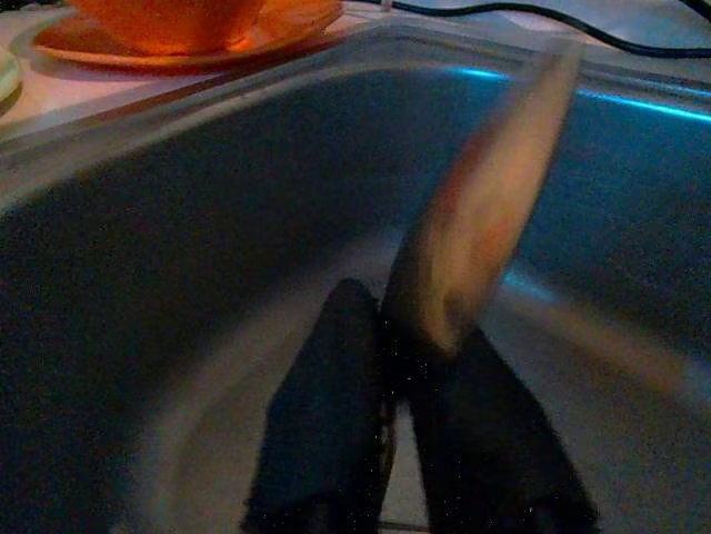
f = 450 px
(1) Which is the more distant of the spot at pixel (201,187) and the spot at pixel (370,349)?
Solution: the spot at pixel (201,187)
(2) Identify whichever of the spot at pixel (16,256) and the spot at pixel (286,399) lies farther from the camera.
Solution: the spot at pixel (16,256)
(3) depth from camera for the spot at pixel (240,172)
Solution: 27.7 centimetres
(4) What's the camera's distance to the spot at pixel (463,355)?
Solution: 6.5 centimetres
(5) How far is the spot at pixel (598,207) from where the picture was taken?
Solution: 29.7 centimetres
